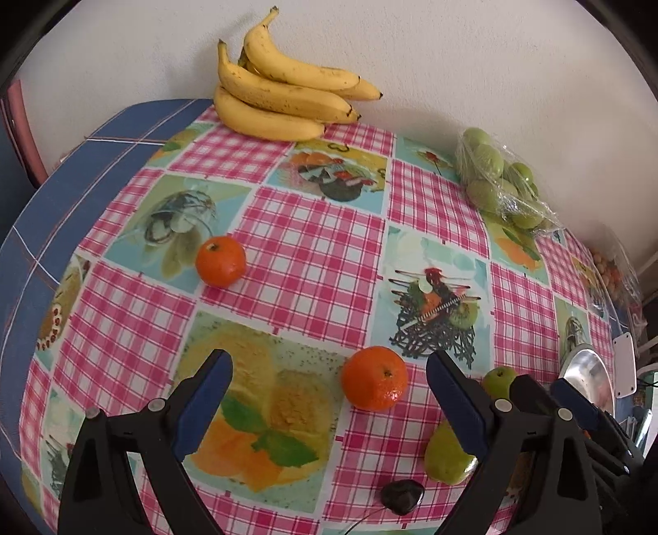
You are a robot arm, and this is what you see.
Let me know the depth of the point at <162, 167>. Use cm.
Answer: 22.5 cm
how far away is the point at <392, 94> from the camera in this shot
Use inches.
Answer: 11.1 in
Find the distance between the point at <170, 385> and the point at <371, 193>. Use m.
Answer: 0.243 m
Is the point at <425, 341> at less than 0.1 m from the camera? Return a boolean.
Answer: false
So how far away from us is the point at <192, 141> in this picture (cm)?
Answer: 25.4 cm
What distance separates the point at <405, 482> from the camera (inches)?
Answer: 4.5 in
